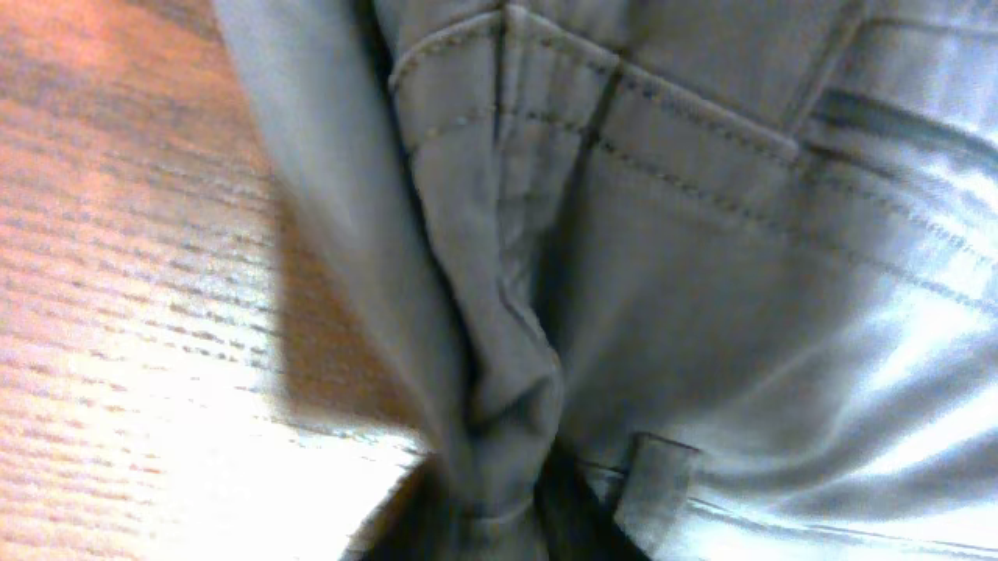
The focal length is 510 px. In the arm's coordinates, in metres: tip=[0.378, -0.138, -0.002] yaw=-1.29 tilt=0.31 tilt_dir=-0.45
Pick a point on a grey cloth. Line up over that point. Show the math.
Grey cloth: pixel (646, 200)
Going straight down, the gripper lands at: (497, 460)
Offset right in the picture ≈ 0.021 m
Offset up in the picture ≈ 0.049 m
Picture right, in the arm's axes = (cos(yaw), sin(yaw)) = (cos(-1.29), sin(-1.29)) = (0.277, -0.961)
Picture up, in the arm's axes = (-sin(yaw), cos(yaw)) = (0.961, 0.277)
Move = offset right × picture right + offset up × picture up = 0.021 × (0.277, -0.961) + 0.049 × (0.961, 0.277) = (0.053, -0.007) m
New position = tip + move = (0.378, -0.138) + (0.053, -0.007) = (0.431, -0.145) m
Distance to move = √(0.053² + (-0.007)²) = 0.053 m
Lined up to begin with (within 0.02 m)? 0.053 ≥ 0.02, so no
